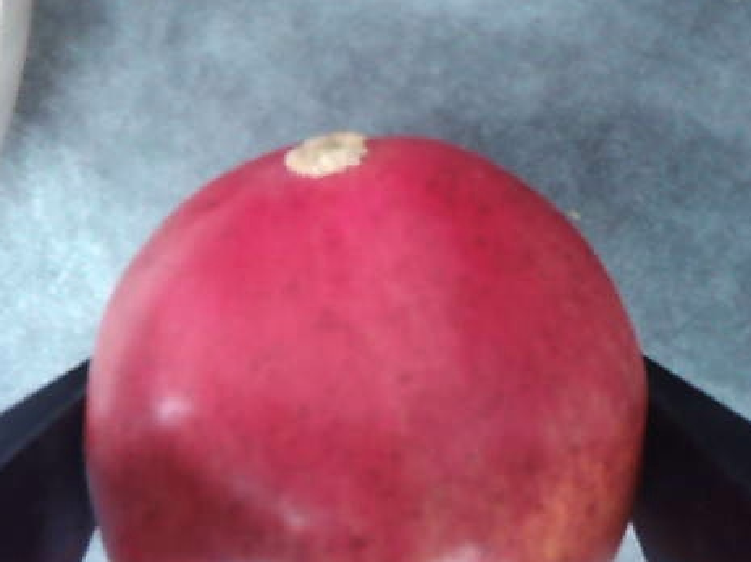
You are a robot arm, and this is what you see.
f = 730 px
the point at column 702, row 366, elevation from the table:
0.000 meters
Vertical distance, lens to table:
0.132 meters
